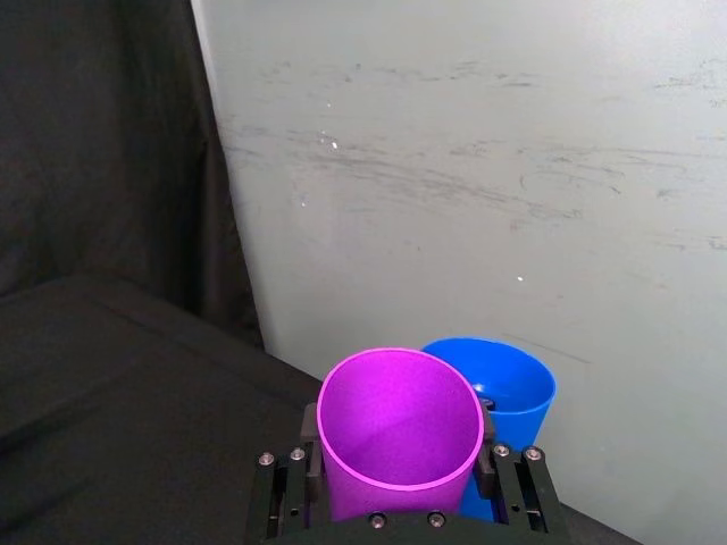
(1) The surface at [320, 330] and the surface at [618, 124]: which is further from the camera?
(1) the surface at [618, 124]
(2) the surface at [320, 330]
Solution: 2
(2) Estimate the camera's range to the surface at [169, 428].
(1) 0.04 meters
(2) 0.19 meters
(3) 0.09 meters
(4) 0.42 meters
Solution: 4
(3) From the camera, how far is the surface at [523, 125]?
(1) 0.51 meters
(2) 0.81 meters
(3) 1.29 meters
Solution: 1
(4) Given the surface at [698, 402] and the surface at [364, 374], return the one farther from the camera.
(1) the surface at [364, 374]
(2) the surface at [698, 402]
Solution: 2
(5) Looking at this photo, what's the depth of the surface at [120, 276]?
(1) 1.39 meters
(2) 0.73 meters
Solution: 2
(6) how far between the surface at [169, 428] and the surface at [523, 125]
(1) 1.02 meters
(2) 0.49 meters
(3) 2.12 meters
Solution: 2
